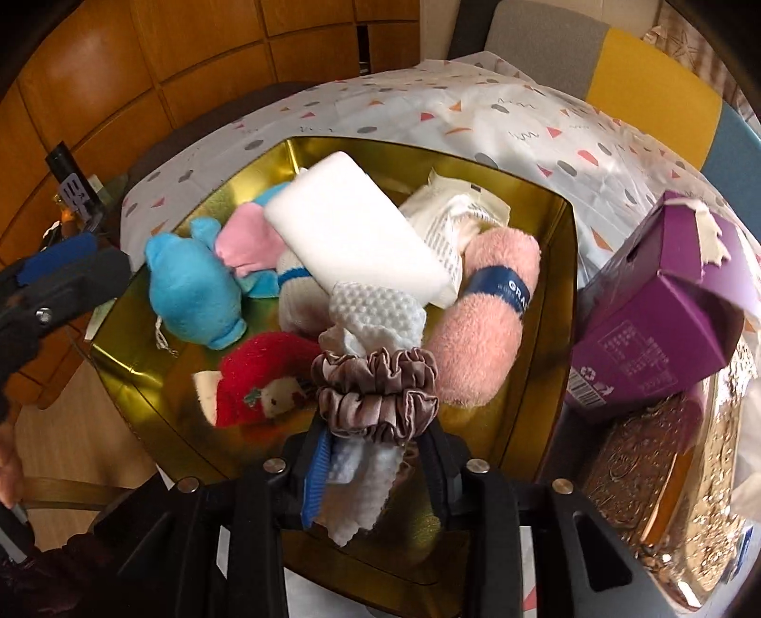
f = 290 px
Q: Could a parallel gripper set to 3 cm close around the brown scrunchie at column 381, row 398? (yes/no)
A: no
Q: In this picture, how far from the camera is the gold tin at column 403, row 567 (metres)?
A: roughly 0.121 m
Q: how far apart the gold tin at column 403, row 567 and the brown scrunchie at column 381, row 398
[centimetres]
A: roughly 10.9 cm
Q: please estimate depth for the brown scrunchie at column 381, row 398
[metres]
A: roughly 0.097 m
